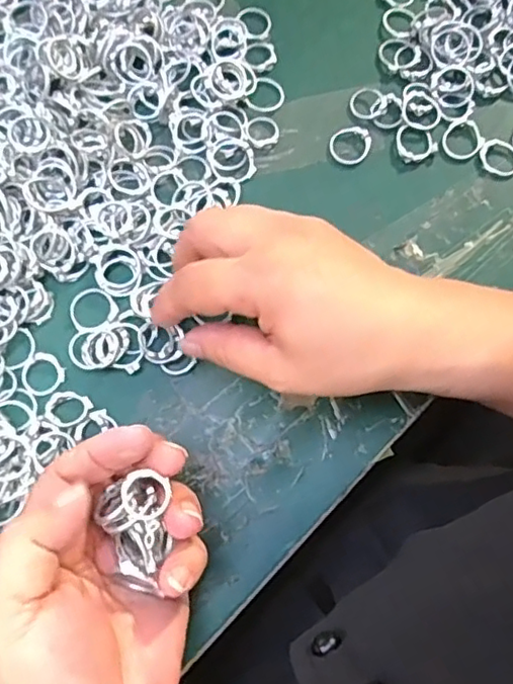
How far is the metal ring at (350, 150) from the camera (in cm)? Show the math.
Endpoints: (328, 146), (371, 146)
Actual size ~ 2.4 cm
Apparent size = 371 - 328 = 43 px
Focal length ~ 610 px
Distance = focal length * actual size / apparent size = 610 * 2.4 / 43 = 34.0 cm
